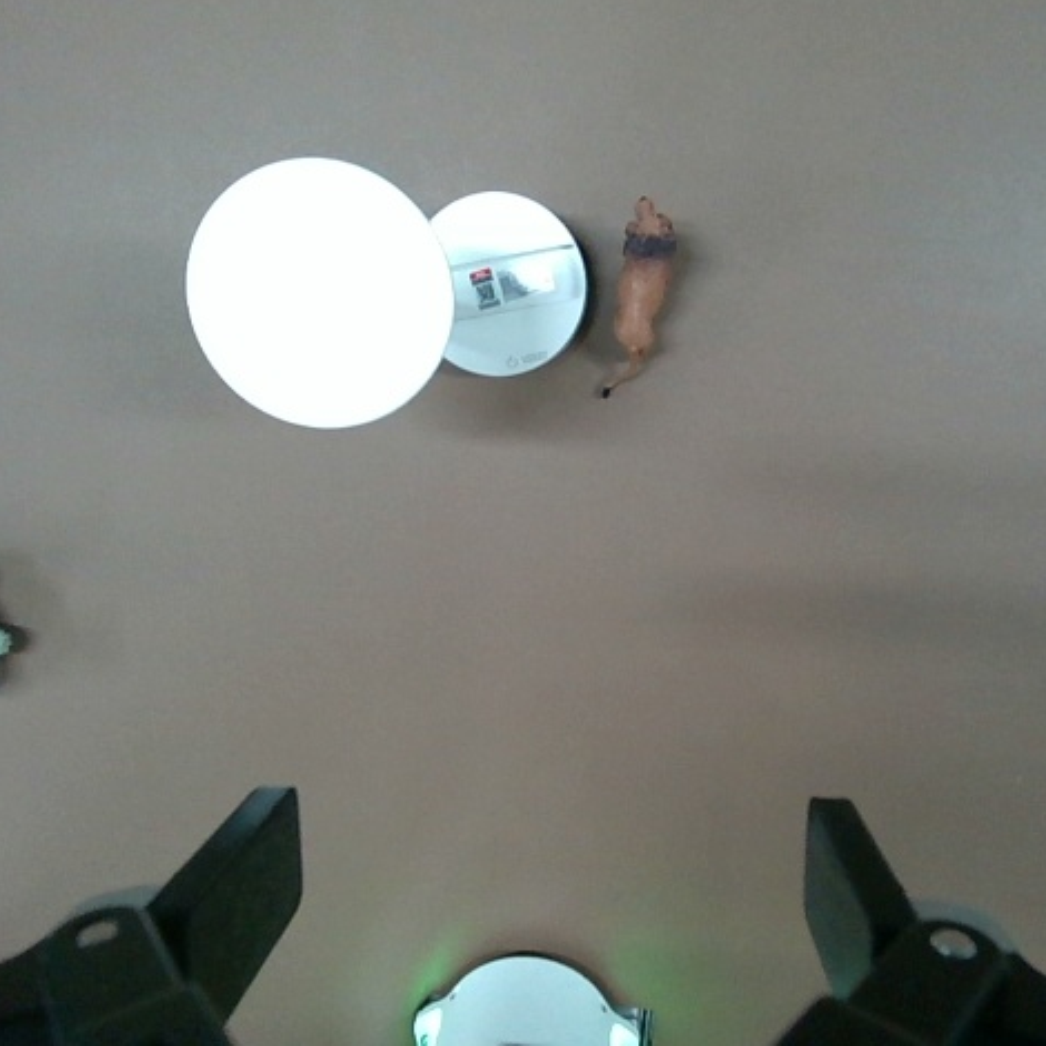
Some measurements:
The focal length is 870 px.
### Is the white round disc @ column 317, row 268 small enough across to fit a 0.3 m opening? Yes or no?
yes

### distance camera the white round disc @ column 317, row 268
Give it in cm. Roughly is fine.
38 cm

